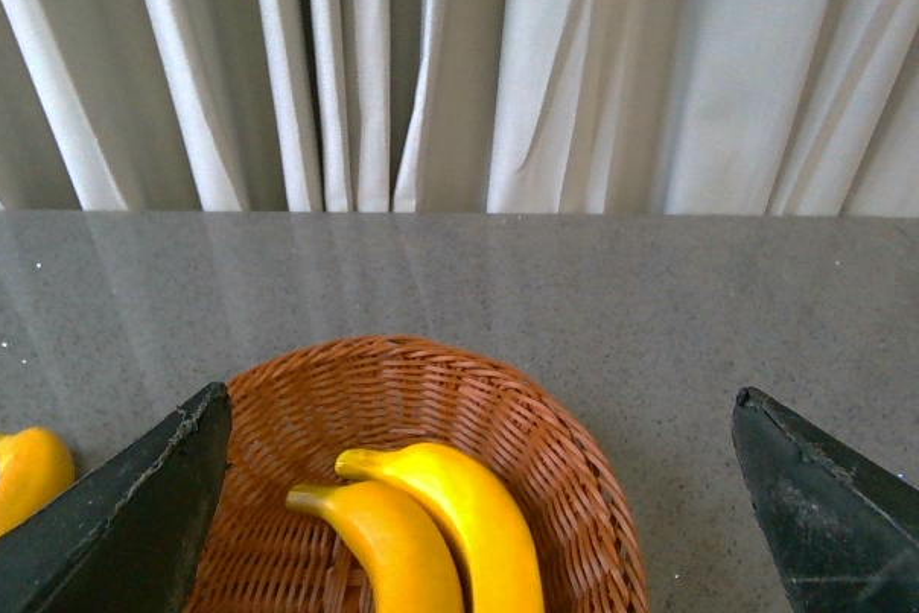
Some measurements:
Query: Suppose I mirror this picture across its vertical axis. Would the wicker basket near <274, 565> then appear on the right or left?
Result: Right
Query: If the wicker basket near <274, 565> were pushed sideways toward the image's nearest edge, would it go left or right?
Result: Left
